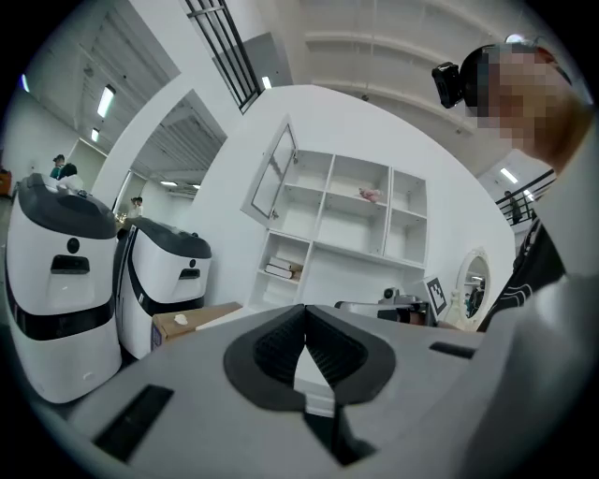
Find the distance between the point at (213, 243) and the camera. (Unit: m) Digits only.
1.158
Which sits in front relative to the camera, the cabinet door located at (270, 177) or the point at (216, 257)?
cabinet door located at (270, 177)
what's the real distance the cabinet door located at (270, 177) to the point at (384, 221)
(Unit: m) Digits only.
0.695
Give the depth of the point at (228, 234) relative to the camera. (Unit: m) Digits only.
1.150
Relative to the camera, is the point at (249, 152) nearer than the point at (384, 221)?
No.
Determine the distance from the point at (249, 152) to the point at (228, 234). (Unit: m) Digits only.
0.900
